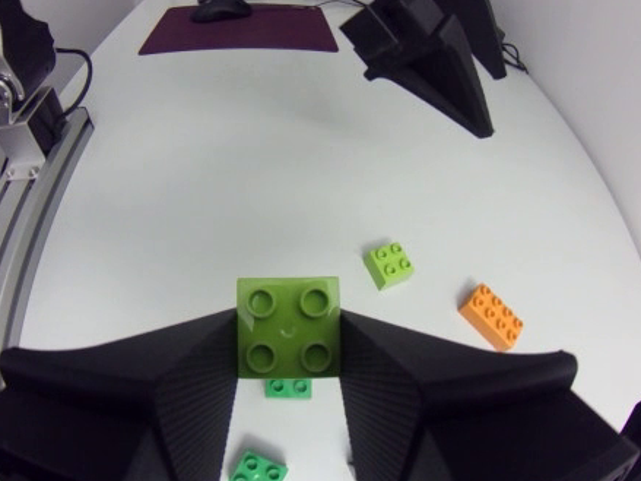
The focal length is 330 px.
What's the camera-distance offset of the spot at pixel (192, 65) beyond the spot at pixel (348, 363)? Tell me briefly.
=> Looks like 34.5 cm.
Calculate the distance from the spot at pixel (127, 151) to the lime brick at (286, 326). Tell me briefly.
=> Around 33.6 cm.
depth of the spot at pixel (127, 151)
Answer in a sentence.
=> It's about 32.5 cm away.
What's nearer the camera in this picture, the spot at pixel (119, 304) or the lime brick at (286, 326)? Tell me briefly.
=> The lime brick at (286, 326), by the look of it.
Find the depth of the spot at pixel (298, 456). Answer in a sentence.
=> It's roughly 20.5 cm from the lens.
